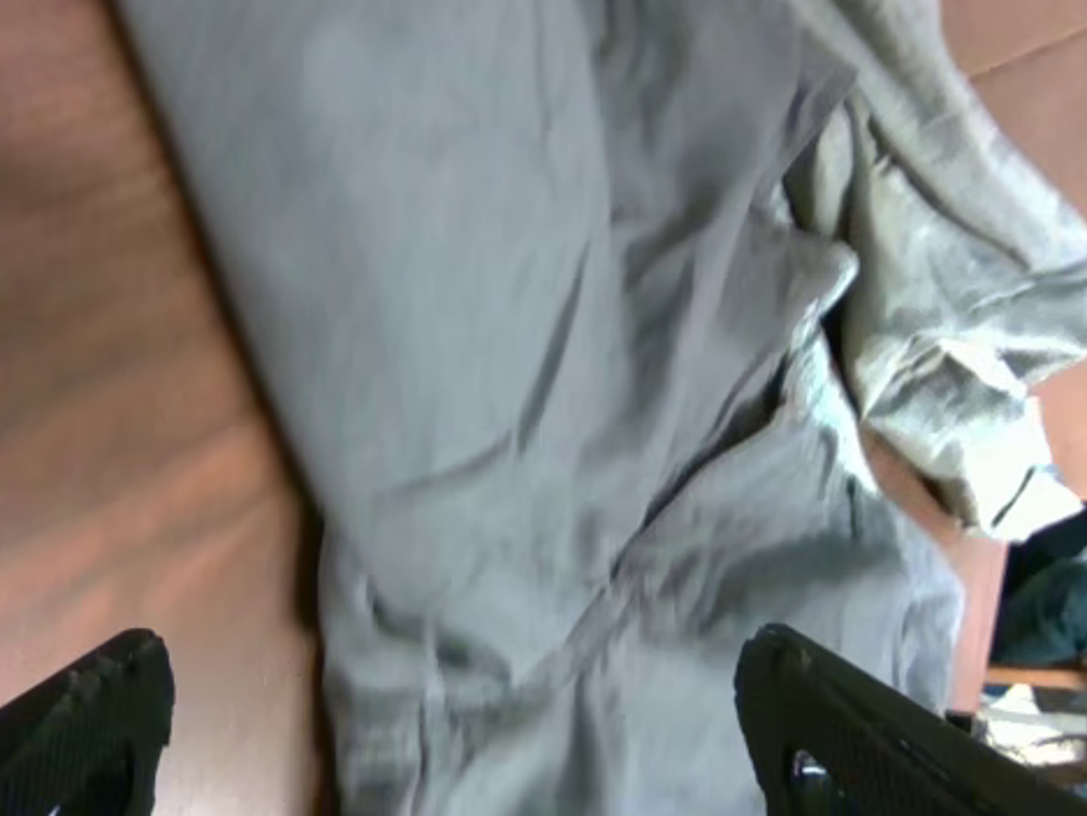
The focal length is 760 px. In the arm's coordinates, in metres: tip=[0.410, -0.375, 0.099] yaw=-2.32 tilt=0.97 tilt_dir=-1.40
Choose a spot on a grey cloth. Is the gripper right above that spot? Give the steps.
Grey cloth: at (490, 154)
Going straight down, the gripper lands at: (147, 633)
Offset right in the picture ≈ 0.057 m
Offset up in the picture ≈ 0.122 m
Picture right, in the arm's axes = (cos(yaw), sin(yaw)) = (cos(-2.32), sin(-2.32)) = (-0.681, -0.732)
Picture up, in the arm's axes = (-sin(yaw), cos(yaw)) = (0.732, -0.681)
Move = offset right * picture right + offset up * picture up = 0.057 * (-0.681, -0.732) + 0.122 * (0.732, -0.681) = (0.050, -0.125) m
Goal = tip + move = (0.410, -0.375) + (0.050, -0.125) = (0.460, -0.500) m
Distance to move = sqrt(0.050^2 + (-0.125)^2) = 0.135 m
Lined up (within 0.02 m)? 0.135 >= 0.02, so no
